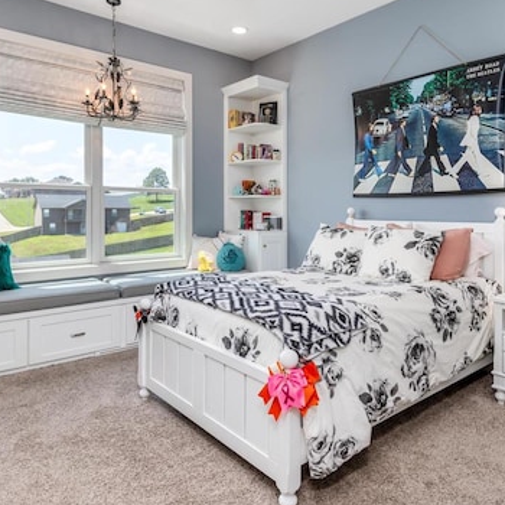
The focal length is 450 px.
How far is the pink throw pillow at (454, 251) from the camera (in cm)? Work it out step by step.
Opposite edges: (461, 228), (446, 281)
Actual size ≈ 36.4 cm
Size in the image = √((461 - 446)² + (281 - 228)²) = 55 px
Distance = focal length × actual size / size in the image = 450 × 36.4 / 55 = 297.8 cm
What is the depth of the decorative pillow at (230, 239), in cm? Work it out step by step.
Opposite edges: (217, 237), (244, 240)
Actual size ≈ 27.0 cm
Size in the image = √((244 - 217)² + (240 - 237)²) = 27 px
Distance = focal length × actual size / size in the image = 450 × 27.0 / 27 = 450.0 cm
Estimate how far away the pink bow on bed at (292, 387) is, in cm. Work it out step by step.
Opposite edges: (258, 394), (318, 394)
Actual size ≈ 22.9 cm
Size in the image = 318 - 258 = 60 px
Distance = focal length × actual size / size in the image = 450 × 22.9 / 60 = 171.8 cm
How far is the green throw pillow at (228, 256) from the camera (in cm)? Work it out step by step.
Opposite edges: (230, 241), (230, 272)
Actual size ≈ 28.9 cm
Size in the image = 272 - 241 = 31 px
Distance = focal length × actual size / size in the image = 450 × 28.9 / 31 = 419.5 cm
